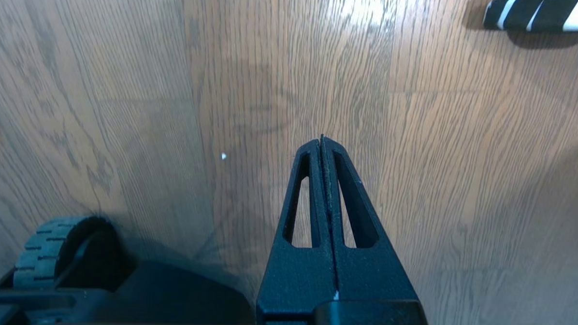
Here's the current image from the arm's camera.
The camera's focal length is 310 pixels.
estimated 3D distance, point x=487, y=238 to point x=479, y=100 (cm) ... 23.8
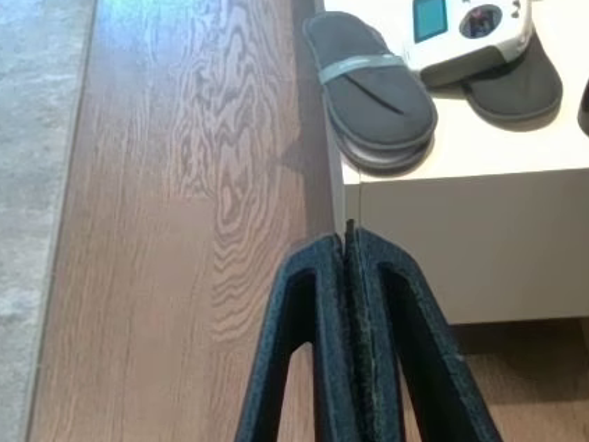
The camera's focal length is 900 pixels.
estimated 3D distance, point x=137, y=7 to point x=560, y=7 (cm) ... 101.7
